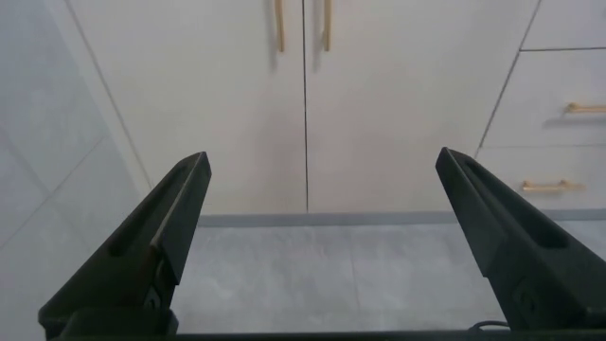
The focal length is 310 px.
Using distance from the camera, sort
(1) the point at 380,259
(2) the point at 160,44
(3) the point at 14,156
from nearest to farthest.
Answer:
(3) the point at 14,156 → (2) the point at 160,44 → (1) the point at 380,259

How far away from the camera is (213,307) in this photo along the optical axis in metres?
0.782

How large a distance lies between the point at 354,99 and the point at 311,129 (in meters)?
0.115

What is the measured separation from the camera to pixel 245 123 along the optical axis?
0.687 metres

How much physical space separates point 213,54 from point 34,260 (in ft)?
1.515

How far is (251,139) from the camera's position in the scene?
0.716 meters

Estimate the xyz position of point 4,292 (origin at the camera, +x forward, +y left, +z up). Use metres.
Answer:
(0.444, 0.435, -0.172)

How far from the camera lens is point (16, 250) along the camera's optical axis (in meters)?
0.464

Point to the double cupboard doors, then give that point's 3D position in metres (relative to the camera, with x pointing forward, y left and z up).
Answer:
[305, 104], at (0.659, -0.006, 0.148)

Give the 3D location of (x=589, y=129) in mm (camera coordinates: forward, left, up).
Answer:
(712, -670, 105)

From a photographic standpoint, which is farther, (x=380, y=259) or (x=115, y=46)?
(x=380, y=259)

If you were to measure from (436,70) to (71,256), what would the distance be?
788 millimetres

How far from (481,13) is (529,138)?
0.347 metres

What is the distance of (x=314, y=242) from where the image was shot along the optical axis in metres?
0.945

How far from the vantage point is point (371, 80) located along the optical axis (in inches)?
24.49

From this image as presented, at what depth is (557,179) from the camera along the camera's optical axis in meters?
0.812

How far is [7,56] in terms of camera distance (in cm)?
45.4

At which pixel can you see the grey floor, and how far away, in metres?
(312,275), 0.855 metres

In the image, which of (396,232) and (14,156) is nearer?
(14,156)
